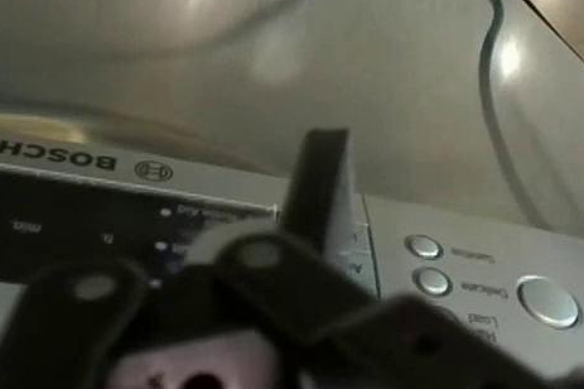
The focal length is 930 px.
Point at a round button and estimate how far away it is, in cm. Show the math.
Pixel: (548, 301)
Edge pixels: (519, 281), (575, 322)
Apparent size = √((575 - 519)² + (322 - 281)²) = 69 px
True size ≈ 2.2 cm
Distance from the camera = focal length · true size / apparent size = 930 · 2.2 / 69 = 29.7 cm
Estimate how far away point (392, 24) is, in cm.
60.7
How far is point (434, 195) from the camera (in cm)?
38.5
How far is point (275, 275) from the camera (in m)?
0.112
